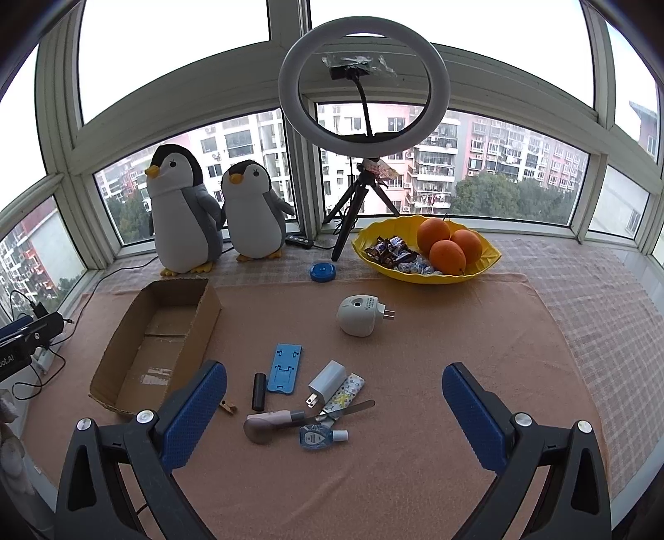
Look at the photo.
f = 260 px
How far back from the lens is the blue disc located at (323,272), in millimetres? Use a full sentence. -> The blue disc located at (323,272) appears at a camera distance of 480 mm.
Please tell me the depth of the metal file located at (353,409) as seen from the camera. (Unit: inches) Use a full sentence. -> The z-distance from the camera to the metal file located at (353,409) is 11.0 in.
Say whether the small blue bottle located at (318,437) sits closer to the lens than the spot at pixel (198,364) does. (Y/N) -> Y.
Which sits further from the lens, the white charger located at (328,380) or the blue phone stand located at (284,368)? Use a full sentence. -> Of the blue phone stand located at (284,368) and the white charger located at (328,380), the one with the larger depth is the blue phone stand.
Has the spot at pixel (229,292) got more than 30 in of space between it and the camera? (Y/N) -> N.
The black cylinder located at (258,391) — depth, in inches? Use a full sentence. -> From the viewpoint of this photo, the black cylinder located at (258,391) is 12.0 in away.
